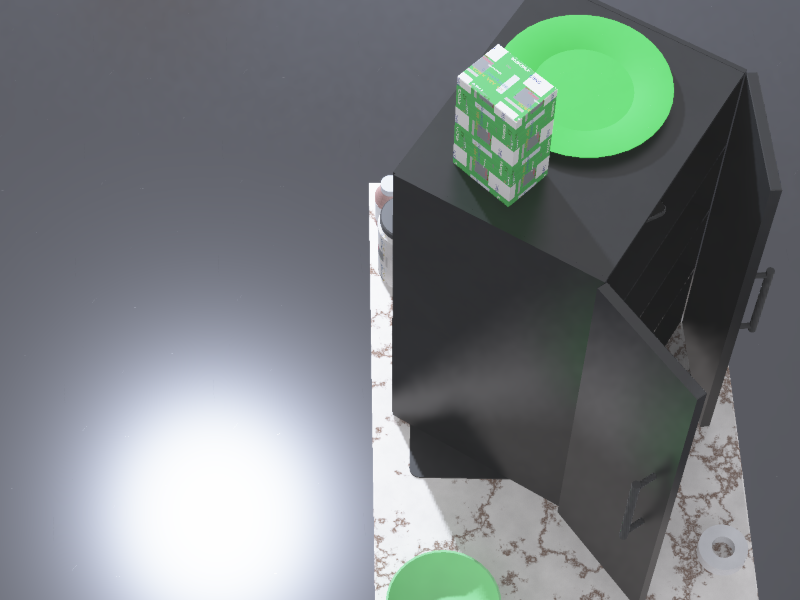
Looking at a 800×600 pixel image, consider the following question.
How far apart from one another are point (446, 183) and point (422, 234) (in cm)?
9.7

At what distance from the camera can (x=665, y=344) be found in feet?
9.139

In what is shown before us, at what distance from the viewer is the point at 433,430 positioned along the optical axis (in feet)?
8.835

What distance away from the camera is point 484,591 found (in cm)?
256.4

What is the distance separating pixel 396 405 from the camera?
269.8 cm

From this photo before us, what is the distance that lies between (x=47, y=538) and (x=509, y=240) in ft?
5.264

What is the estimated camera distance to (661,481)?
7.452 ft

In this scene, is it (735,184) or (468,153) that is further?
(735,184)

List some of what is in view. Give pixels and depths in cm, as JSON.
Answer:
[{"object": "box", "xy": [503, 124], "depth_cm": 208.5}]

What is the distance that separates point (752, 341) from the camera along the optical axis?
12.238ft

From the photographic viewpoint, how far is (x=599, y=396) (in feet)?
7.551

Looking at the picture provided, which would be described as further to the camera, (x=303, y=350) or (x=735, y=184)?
(x=303, y=350)

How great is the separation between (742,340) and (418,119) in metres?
0.835

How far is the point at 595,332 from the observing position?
221.3 centimetres

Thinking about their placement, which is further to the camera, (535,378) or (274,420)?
(274,420)

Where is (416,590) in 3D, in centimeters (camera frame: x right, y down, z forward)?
(2.2, 39.6, 257.8)

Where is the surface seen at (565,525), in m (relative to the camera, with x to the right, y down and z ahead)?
(0.231, 0.315, 2.642)

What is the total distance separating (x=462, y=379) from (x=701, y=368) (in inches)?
14.91
